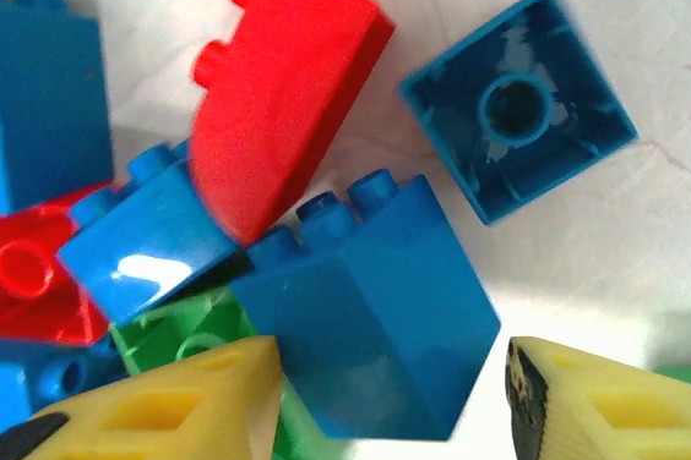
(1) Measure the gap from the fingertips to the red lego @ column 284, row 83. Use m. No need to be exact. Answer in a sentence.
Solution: Distance from the claw tips to the red lego @ column 284, row 83 is estimated at 0.06 m.
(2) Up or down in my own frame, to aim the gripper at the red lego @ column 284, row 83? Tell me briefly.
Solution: Go up.
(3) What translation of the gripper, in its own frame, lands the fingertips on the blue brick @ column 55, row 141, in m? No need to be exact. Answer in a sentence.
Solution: The gripper should go 0.07 m left, 0.04 m up and 0.02 m forward.
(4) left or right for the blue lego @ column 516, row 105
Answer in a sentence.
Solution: To center on the blue lego @ column 516, row 105, the arm must translate right.
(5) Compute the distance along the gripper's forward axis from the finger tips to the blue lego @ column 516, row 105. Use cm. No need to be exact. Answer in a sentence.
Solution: The fingertips would come level with the blue lego @ column 516, row 105 after a forward move of 2 cm.
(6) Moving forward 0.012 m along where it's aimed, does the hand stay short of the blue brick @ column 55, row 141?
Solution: yep
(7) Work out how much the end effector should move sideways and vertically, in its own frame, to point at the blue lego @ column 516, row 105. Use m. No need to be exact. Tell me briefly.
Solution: You'd move 0.02 m right and 0.04 m up.
